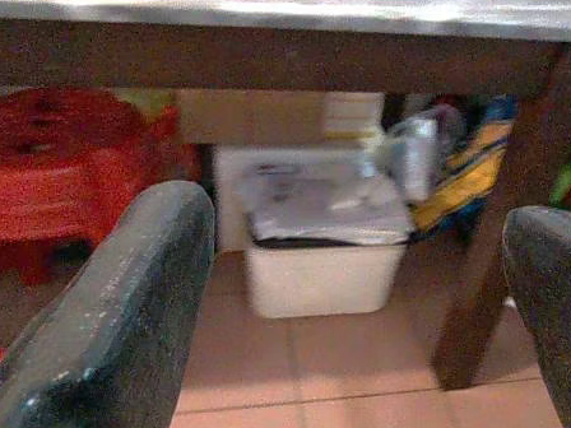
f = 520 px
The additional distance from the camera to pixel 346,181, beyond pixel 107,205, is 275 mm.
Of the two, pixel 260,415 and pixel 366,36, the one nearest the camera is pixel 366,36.
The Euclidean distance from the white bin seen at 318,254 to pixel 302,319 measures 204 mm.
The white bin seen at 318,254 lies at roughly 984 mm from the camera.
